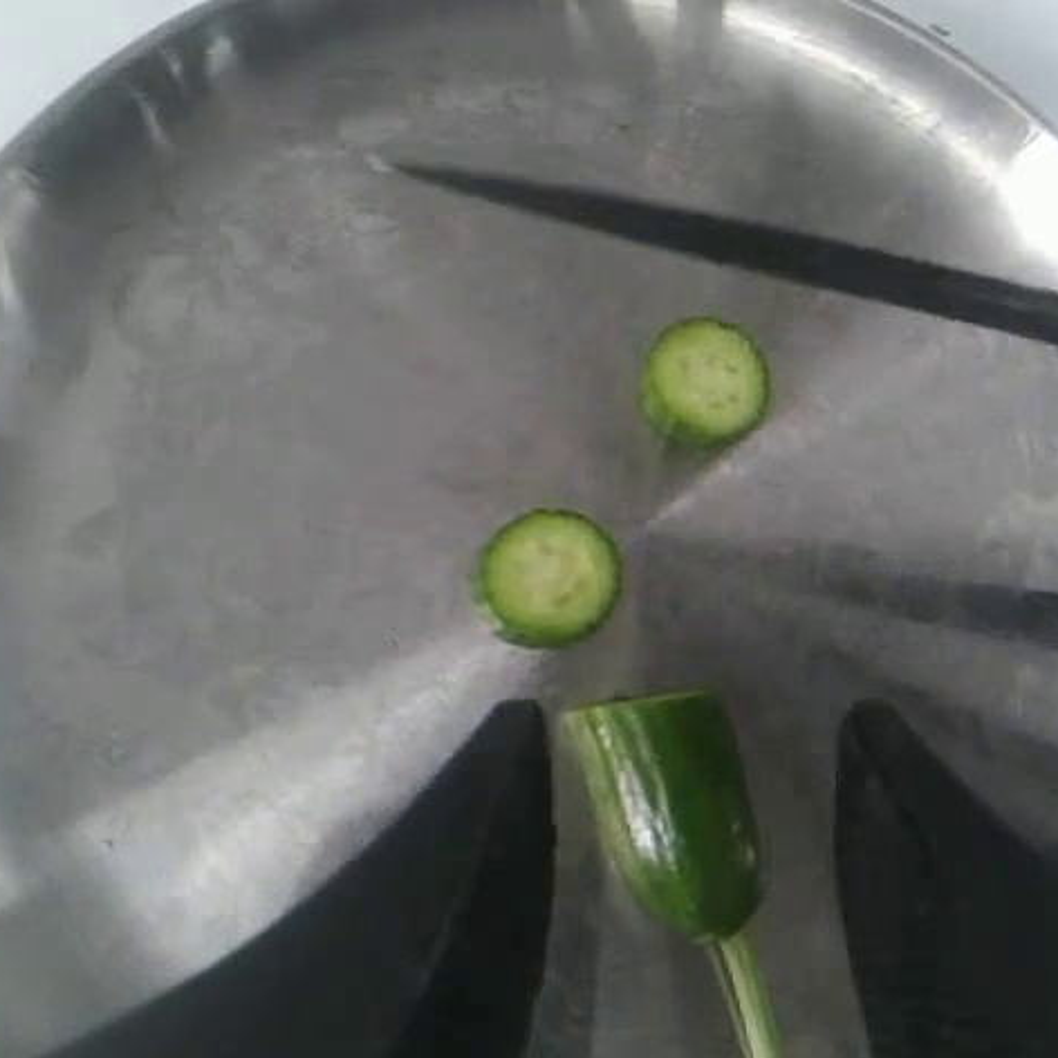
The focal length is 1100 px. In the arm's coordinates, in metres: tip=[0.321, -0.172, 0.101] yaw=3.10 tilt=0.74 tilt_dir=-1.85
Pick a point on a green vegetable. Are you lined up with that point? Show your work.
Green vegetable: at (657, 756)
Spot straight below the gripper: (619, 816)
Offset right in the picture ≈ 0.006 m
Offset up in the picture ≈ 0.008 m
Picture right, in the arm's axes = (cos(yaw), sin(yaw)) = (cos(3.10), sin(3.10)) = (-0.999, 0.042)
Picture up, in the arm's axes = (-sin(yaw), cos(yaw)) = (-0.042, -0.999)
Move = offset right × picture right + offset up × picture up = 0.006 × (-0.999, 0.042) + 0.008 × (-0.042, -0.999) = (-0.006, -0.008) m
Goal = tip + move = (0.321, -0.172) + (-0.006, -0.008) = (0.315, -0.180) m
Length of the move = √((-0.006)² + (-0.008)²) = 0.010 m
Lined up (within 0.02 m)? 0.010 < 0.02, so yes
